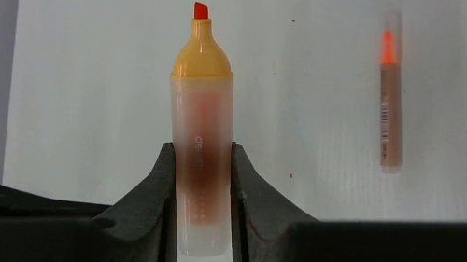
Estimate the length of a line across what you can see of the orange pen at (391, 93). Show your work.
Real size ≈ 12.3 cm
Opposite edges: (391, 11), (391, 172)
Size in pixels = 172 - 11 = 161 px
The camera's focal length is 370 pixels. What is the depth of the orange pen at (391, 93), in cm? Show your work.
Depth = focal length · real size / size in pixels = 370 · 12.3 / 161 = 28.3 cm
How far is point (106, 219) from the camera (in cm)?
7.6
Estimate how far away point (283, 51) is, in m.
0.331
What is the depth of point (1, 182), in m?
0.687
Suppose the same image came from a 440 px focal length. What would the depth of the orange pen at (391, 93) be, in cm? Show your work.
Depth = focal length · real size / size in pixels = 440 · 12.3 / 161 = 33.6 cm
